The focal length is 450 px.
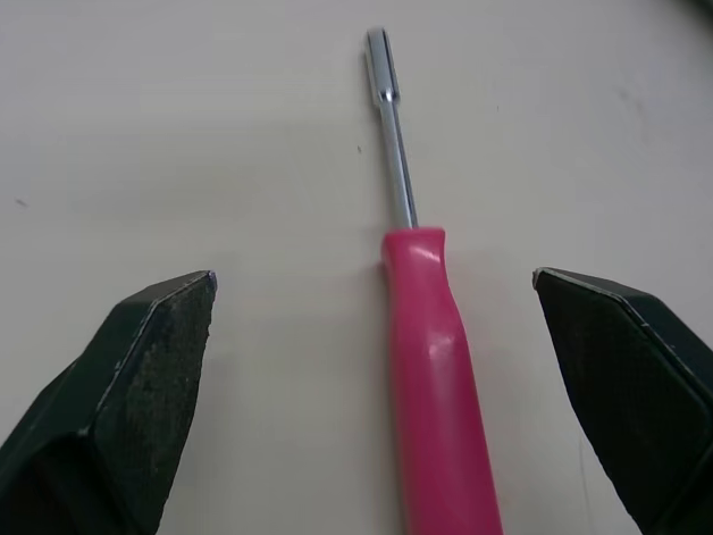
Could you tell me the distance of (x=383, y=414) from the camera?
0.125m

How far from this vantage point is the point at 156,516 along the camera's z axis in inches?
2.63

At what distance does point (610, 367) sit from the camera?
72mm

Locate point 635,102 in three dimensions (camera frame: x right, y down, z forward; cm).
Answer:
(10.8, -6.4, 17.0)

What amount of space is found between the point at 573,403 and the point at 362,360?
2.41 inches

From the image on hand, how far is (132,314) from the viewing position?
0.068 m

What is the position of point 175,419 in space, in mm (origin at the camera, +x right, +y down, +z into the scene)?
(-30, 25, 74)

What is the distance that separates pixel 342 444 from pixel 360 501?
15 millimetres

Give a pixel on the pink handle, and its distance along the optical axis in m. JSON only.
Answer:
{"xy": [437, 383], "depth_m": 0.113}

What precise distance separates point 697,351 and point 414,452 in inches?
2.63

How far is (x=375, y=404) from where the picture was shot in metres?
0.126

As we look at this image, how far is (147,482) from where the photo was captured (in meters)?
0.064

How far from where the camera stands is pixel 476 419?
0.365 ft

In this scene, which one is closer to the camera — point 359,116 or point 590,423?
point 590,423

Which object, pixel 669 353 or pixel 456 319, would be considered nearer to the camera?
pixel 669 353

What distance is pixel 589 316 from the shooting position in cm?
7.8

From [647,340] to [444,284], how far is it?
6.5 cm

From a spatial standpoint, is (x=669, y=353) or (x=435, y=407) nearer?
(x=669, y=353)
